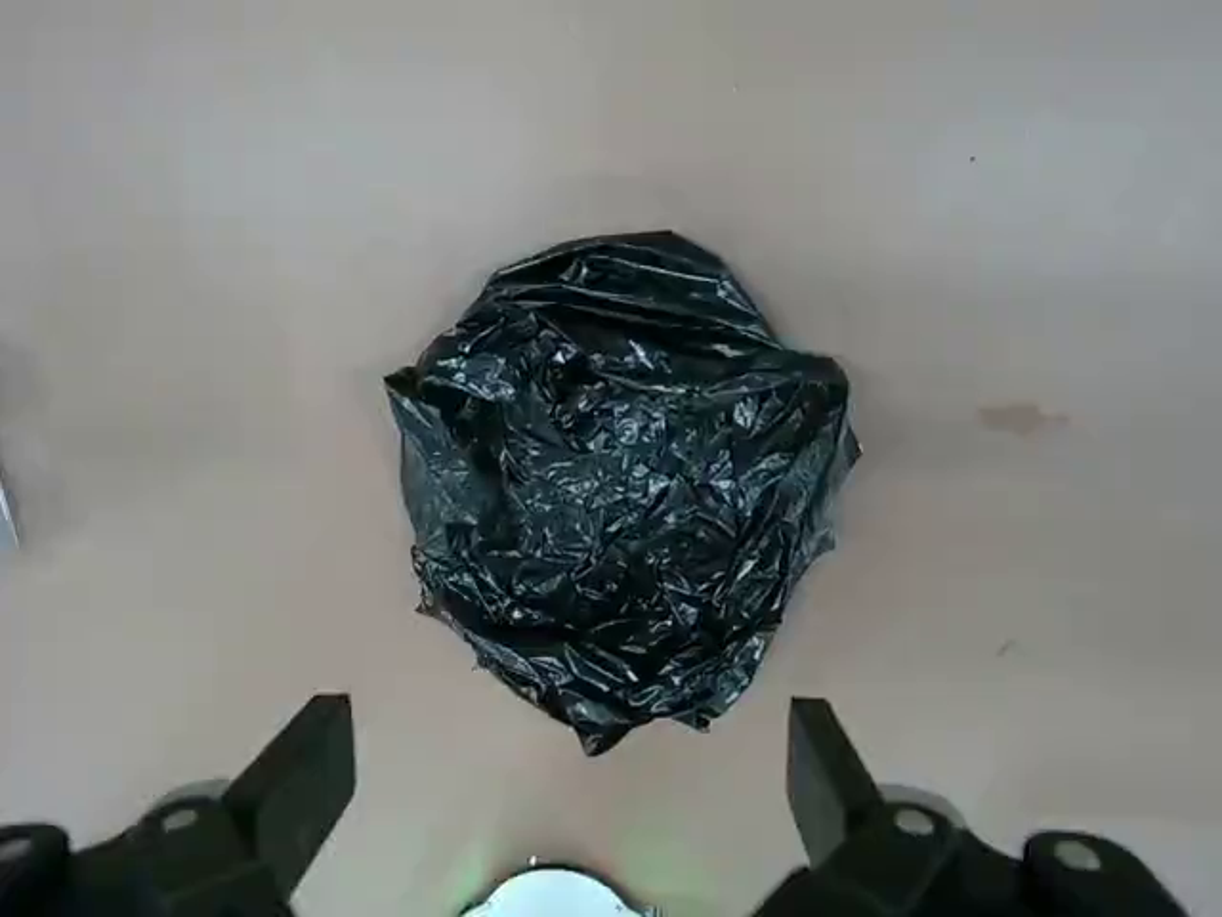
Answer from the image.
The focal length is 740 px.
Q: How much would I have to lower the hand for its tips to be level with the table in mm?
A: 418 mm
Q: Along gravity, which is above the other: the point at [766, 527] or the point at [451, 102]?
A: The point at [766, 527]
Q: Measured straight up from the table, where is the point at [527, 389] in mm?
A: 38 mm
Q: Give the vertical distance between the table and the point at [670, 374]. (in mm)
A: 52 mm
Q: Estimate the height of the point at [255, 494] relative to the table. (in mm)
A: 0 mm
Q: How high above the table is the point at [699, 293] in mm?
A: 37 mm
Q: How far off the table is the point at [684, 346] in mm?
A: 41 mm
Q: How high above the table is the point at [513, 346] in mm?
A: 40 mm
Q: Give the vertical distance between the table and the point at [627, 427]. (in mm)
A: 16 mm
